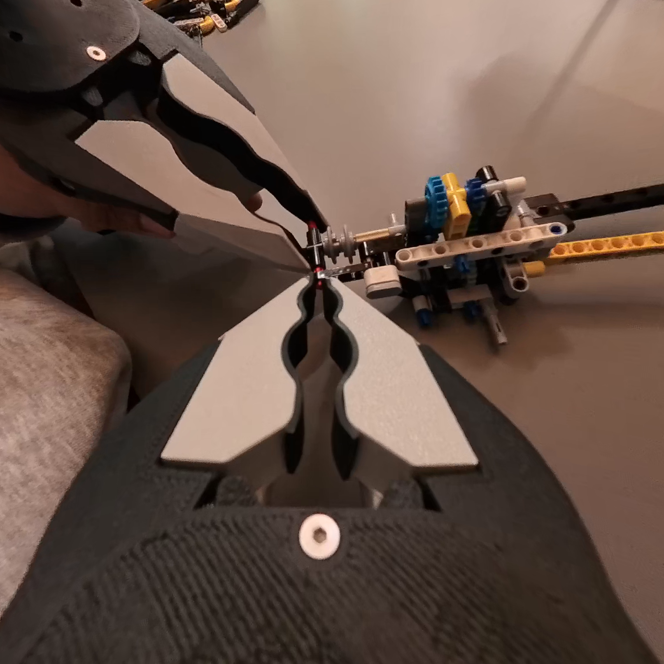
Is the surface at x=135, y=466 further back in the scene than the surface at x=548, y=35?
No.
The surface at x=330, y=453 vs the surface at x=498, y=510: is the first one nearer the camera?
No.
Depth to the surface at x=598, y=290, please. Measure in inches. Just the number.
7
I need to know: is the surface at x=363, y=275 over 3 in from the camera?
Yes.
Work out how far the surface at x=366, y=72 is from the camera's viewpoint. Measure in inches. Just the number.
11
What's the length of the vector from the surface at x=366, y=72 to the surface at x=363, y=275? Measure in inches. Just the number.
9
